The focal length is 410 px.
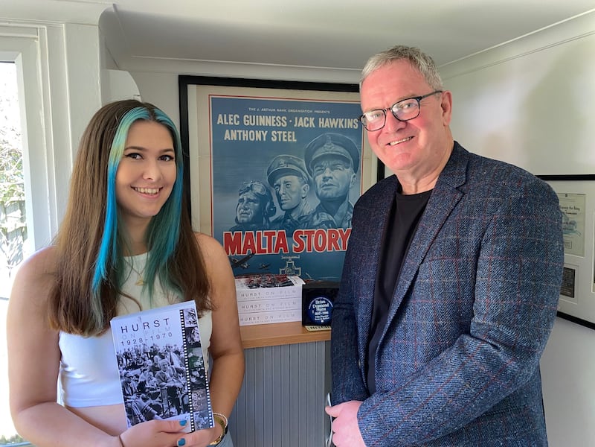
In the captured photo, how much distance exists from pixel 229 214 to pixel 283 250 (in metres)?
0.32

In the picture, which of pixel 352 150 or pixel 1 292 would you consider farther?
pixel 352 150

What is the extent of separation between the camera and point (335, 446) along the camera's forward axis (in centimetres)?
110

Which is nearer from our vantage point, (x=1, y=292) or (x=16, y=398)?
(x=16, y=398)

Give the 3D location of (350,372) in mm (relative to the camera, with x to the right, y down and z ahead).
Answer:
(151, 422, 1163)

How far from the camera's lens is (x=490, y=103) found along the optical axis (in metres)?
1.71

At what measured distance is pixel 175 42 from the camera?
1532 mm

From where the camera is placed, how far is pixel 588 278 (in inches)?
51.2

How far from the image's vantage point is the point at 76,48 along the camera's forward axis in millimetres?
1236

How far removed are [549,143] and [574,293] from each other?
0.52 m

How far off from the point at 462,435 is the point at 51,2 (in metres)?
1.56

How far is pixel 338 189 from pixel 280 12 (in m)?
0.98

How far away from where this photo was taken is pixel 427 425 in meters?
0.90

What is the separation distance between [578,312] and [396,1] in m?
1.14

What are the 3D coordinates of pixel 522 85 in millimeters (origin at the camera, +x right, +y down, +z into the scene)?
(847, -519, 1546)

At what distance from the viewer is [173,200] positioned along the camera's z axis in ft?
3.59

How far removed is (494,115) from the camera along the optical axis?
5.55 feet

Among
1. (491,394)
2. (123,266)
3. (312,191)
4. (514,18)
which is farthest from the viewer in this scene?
(312,191)

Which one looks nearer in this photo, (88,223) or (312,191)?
(88,223)

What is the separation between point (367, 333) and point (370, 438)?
0.87ft

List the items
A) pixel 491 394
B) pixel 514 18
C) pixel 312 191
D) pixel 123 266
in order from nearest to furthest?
pixel 491 394 → pixel 123 266 → pixel 514 18 → pixel 312 191

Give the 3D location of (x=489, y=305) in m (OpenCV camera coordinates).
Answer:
(0.41, 0.17, 0.87)

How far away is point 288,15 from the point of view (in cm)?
127
